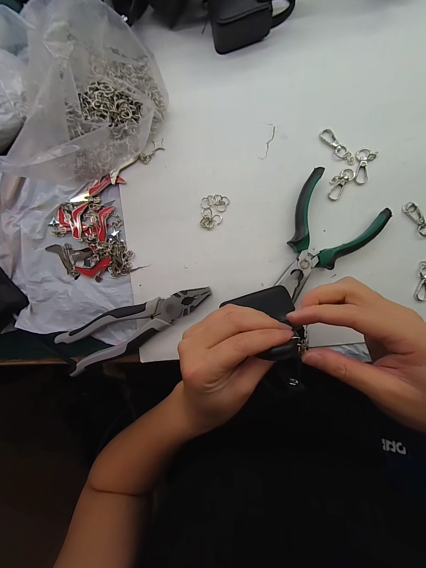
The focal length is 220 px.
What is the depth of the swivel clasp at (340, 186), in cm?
25.5
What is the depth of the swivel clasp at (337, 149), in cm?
25.2
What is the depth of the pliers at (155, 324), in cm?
26.8
